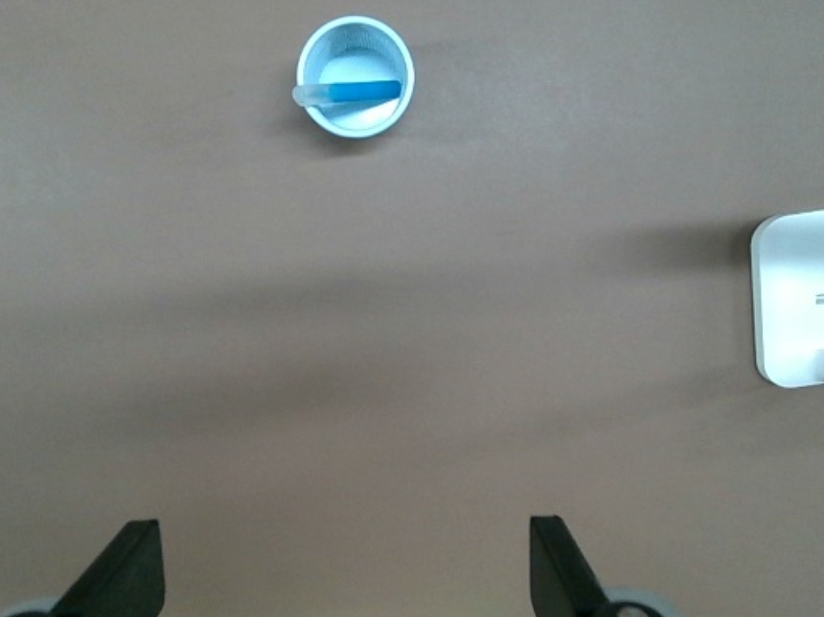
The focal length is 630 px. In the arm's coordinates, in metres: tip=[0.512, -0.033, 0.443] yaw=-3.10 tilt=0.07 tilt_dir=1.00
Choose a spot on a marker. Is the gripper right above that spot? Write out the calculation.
Marker: at (360, 91)
Going straight down, the gripper lands at: (390, 283)
Gap right in the image ≈ -0.022 m
Gap up in the image ≈ 0.170 m
Image right, in the arm's axes = (cos(yaw), sin(yaw)) = (cos(-3.10), sin(-3.10)) = (-0.999, -0.042)
Image up, in the arm's axes = (-sin(yaw), cos(yaw)) = (0.042, -0.999)
Move = gap right · image right + gap up · image up = -0.022 · (-0.999, -0.042) + 0.170 · (0.042, -0.999) = (0.029, -0.169) m
Target = tip + move = (0.512, -0.033) + (0.029, -0.169) = (0.541, -0.202) m
Distance to move = √(0.029² + (-0.169)²) = 0.171 m
Lined up (within 0.02 m)? 0.171 ≥ 0.02, so no
